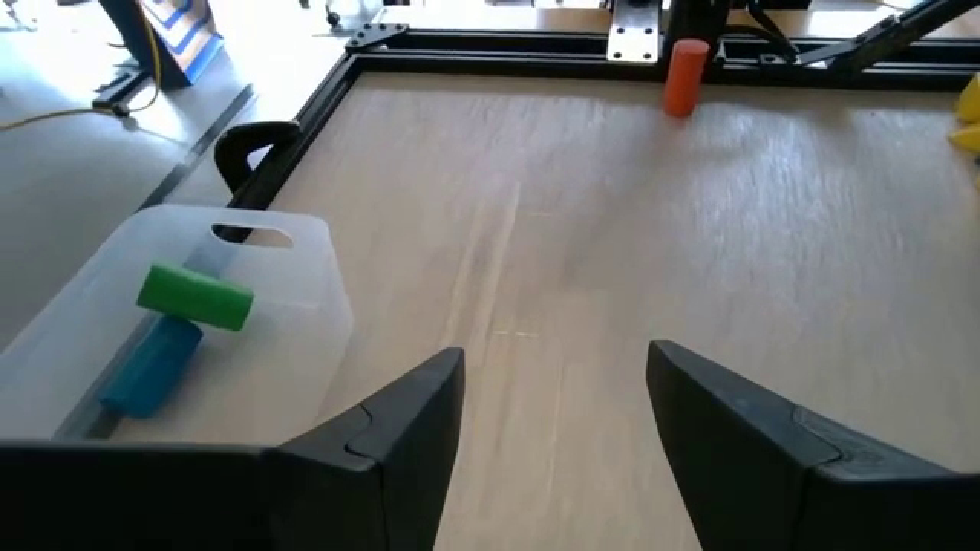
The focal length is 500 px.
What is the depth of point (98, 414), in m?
0.293
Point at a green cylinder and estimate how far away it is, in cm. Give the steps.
Pixel: (195, 299)
Opposite edges: (189, 318), (202, 274)
Apparent size = √((202 − 189)² + (318 − 274)²) = 46 px
Real size ≈ 2.9 cm
Depth = focal length × real size ÷ apparent size = 500 × 2.9 ÷ 46 = 31.5 cm
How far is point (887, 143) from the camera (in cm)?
42.1
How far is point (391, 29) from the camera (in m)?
0.580
